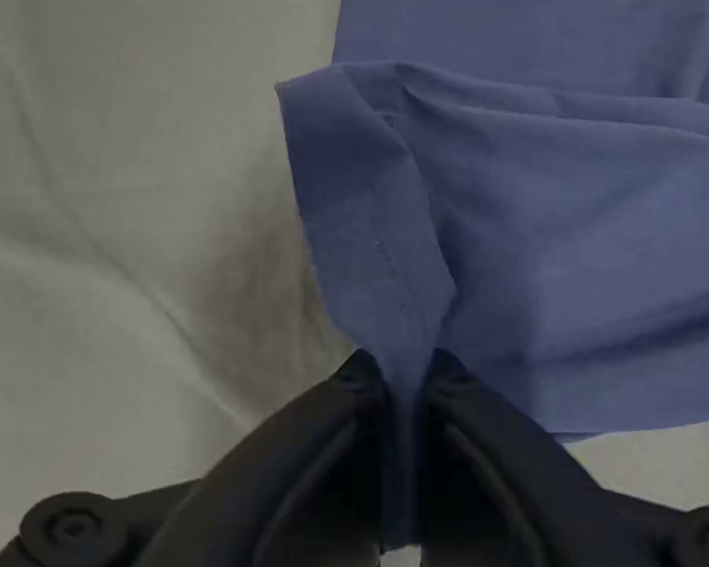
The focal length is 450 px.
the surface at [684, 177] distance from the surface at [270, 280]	17.7 centimeters.
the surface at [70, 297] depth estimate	17.2 centimeters.
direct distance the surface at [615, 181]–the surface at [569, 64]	7.1 centimeters.
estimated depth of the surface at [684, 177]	15.4 centimeters.
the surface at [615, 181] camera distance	15.6 centimeters.
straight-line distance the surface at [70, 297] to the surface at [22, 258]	3.7 centimeters.
